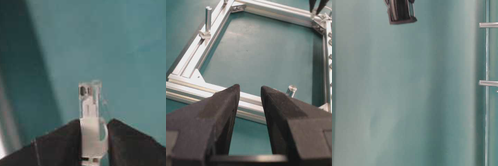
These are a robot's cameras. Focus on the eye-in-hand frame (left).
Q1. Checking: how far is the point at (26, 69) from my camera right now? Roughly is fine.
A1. Depth: 239 millimeters.

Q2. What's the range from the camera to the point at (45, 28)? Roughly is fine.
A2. I'd say 238 millimeters.

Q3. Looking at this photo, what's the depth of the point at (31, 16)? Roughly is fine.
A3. About 239 millimeters.

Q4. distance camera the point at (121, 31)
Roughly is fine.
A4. Around 233 millimeters.

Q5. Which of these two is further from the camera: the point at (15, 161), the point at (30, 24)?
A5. the point at (30, 24)

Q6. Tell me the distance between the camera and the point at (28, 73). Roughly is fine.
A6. Estimated at 239 millimeters.

